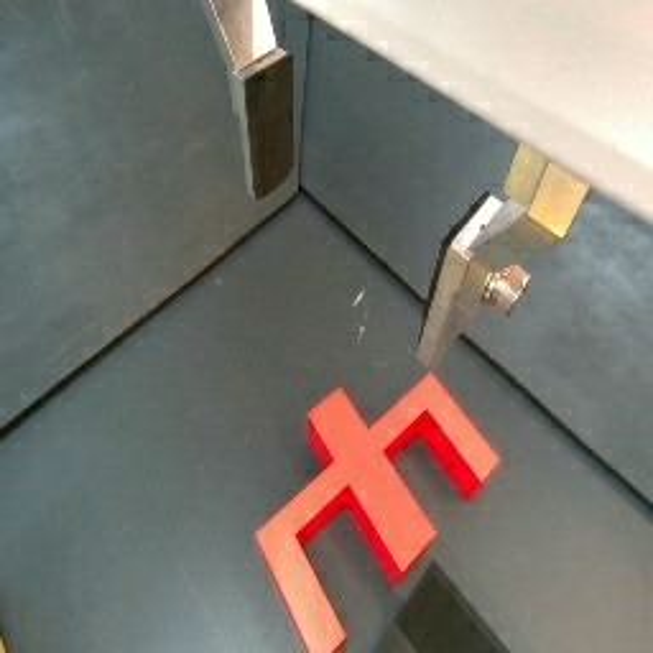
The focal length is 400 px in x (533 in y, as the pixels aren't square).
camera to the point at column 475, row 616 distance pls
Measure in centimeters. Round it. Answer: About 22 cm.
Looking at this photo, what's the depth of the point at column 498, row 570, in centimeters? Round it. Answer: About 27 cm.
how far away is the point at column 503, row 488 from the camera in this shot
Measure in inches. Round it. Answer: About 12 in.
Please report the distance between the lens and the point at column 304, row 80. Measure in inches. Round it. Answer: About 17 in.
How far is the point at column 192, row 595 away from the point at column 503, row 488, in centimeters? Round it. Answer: About 23 cm.
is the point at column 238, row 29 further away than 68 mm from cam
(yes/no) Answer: Yes.
